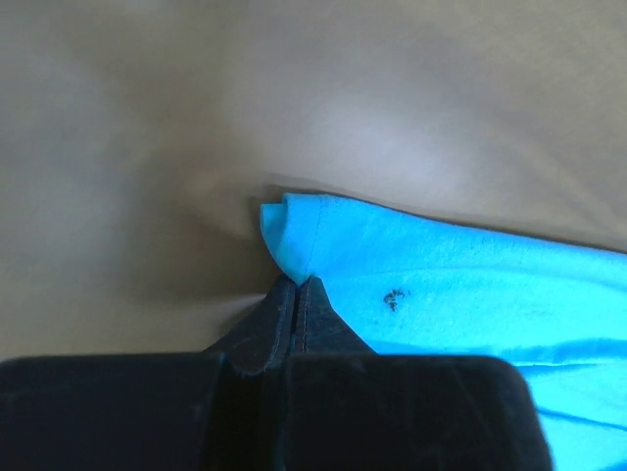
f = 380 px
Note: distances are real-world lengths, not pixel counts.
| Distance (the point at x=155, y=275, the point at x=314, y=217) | 0.059m |
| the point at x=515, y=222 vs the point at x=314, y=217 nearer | The point at x=314, y=217 |
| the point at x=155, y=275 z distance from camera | 0.133m |
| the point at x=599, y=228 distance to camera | 0.197m |
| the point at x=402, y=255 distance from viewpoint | 0.154m |
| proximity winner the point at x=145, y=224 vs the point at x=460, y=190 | The point at x=145, y=224 |
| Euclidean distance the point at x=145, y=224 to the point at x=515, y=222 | 0.157m |
